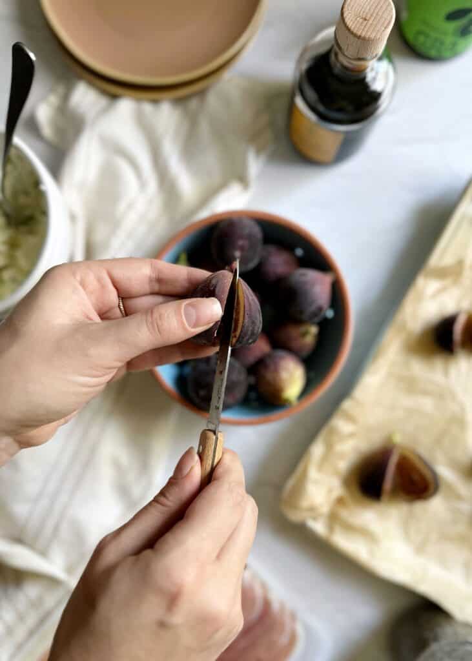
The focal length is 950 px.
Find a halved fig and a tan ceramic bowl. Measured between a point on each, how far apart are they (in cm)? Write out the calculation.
Halved fig: at (397, 474), depth ≈ 70.4 cm
Tan ceramic bowl: at (329, 327), depth ≈ 70.8 cm
Offset across the image ≈ 12.0 cm
Depth offset = 70.8 - 70.4 = 0.4 cm
Total distance = √(offset across the image² + depth offset²) = √(12.0² + 0.4²) = 12.0 cm
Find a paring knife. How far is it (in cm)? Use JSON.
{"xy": [218, 393], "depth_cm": 55.0}
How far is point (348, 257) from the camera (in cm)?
74.1
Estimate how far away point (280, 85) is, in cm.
74.4
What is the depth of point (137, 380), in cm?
72.0
